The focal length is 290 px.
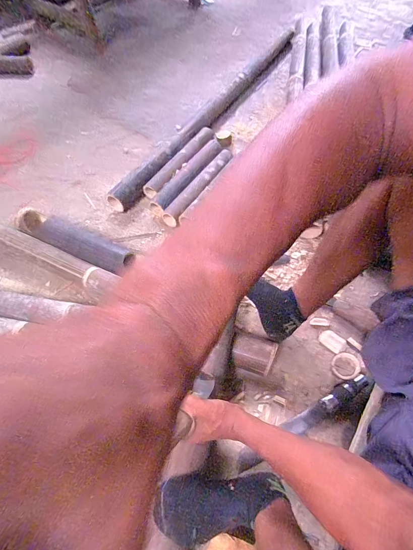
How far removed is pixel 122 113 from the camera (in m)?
1.325

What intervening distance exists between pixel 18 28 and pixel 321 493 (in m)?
2.174

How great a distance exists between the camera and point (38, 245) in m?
0.808

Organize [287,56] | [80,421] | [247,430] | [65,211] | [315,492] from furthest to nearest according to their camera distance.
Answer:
[287,56], [65,211], [80,421], [247,430], [315,492]

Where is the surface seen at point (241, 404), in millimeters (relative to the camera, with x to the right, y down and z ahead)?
(79, 288, 597)

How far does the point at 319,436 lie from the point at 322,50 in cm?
175.9

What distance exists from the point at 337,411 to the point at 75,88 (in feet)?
5.291

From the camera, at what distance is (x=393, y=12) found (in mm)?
2051

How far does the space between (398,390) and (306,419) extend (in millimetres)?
212

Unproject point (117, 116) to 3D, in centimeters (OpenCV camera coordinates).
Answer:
(-36.0, -63.6, 132.4)

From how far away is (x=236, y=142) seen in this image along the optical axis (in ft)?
3.884

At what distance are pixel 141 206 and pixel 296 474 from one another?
2.843 feet

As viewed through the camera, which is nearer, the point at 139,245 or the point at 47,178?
the point at 139,245

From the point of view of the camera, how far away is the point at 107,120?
1.329 metres

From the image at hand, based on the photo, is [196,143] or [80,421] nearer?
[80,421]

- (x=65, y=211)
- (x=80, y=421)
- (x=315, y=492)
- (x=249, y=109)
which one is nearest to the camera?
(x=315, y=492)

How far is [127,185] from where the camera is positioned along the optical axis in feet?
3.188

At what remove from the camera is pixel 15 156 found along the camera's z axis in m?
1.127

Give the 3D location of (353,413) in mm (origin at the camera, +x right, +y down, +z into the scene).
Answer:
(308, 292, 551)

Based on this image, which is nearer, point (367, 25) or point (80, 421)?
point (80, 421)

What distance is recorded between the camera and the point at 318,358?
65.5 cm

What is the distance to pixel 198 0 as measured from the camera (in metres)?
2.015

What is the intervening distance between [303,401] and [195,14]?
2.295m
